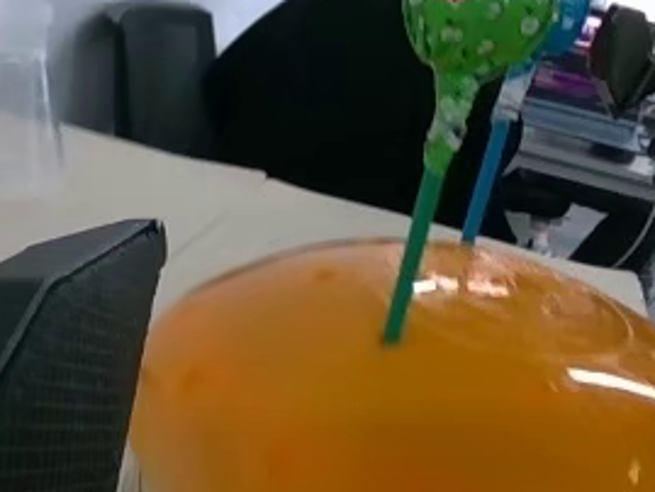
From where this photo was taken, how far away is pixel 334,373, in inches? Just the number.
=> 6.7
Of pixel 497,271 and pixel 49,264, which lies nearer to the camera?
=> pixel 49,264
How far from the camera would you say pixel 13,142 is, in inches? Just the number.
=> 32.6
Can you tell how far pixel 351,266 is from the camera, in inches? Just the number.
=> 8.0
Now find how far pixel 497,271 is from pixel 488,395. In inches, please. Just the number.
=> 2.1
Range to pixel 488,395, in inches? Just the number.
=> 6.4
Report the depth value at pixel 590,322. In inches, please. Just the number.
=> 7.7
